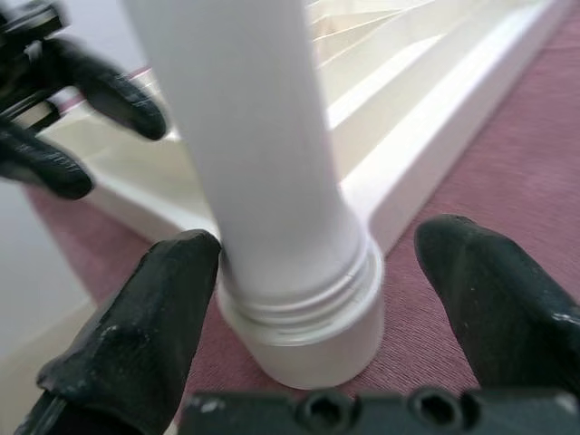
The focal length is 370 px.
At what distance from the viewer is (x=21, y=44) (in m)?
0.17

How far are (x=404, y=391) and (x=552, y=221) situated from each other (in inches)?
3.93

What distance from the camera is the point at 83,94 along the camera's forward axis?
17.9 centimetres

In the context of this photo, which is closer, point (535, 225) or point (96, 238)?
point (535, 225)

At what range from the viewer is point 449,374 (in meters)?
0.11

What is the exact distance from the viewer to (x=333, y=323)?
0.10 meters

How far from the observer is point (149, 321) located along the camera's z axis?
0.200 feet

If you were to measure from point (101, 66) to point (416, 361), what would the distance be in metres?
0.18

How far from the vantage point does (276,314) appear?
0.09 meters

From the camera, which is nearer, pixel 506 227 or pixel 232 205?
pixel 232 205

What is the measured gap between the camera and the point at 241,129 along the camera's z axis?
7.2 cm

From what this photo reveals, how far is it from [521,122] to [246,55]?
21.0 cm

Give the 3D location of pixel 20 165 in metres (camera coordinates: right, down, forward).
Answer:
(-0.100, -0.018, 0.136)

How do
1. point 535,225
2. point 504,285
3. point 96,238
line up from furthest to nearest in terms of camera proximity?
point 96,238 > point 535,225 > point 504,285

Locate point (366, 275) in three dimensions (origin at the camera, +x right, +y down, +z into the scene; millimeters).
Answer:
(21, 18, 103)

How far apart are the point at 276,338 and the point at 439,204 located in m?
0.12

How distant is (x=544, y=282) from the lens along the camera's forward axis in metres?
0.06

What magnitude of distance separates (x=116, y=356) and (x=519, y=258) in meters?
0.07

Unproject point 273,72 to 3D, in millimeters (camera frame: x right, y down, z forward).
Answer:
(-3, -28, 73)

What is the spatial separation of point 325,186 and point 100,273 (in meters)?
0.18

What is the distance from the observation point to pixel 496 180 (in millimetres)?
182

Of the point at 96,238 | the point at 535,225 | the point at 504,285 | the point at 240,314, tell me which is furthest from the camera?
the point at 96,238

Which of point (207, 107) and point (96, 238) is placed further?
point (96, 238)
